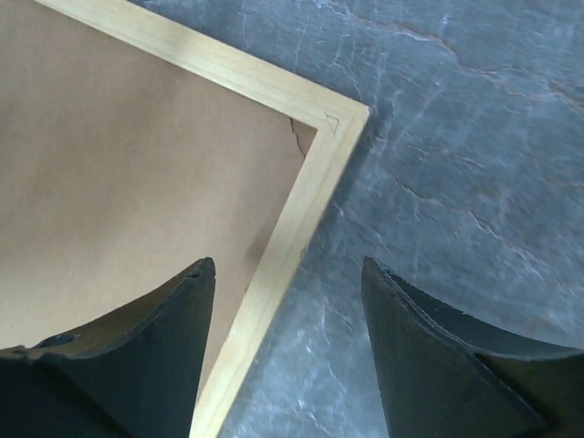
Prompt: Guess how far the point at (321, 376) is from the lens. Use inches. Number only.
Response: 7.2

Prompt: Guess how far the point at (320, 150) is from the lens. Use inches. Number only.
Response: 6.0

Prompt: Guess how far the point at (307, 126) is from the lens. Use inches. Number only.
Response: 6.0

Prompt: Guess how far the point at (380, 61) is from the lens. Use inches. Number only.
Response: 6.1

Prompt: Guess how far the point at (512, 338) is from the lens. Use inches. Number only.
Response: 3.0

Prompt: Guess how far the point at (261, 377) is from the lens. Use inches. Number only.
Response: 7.5

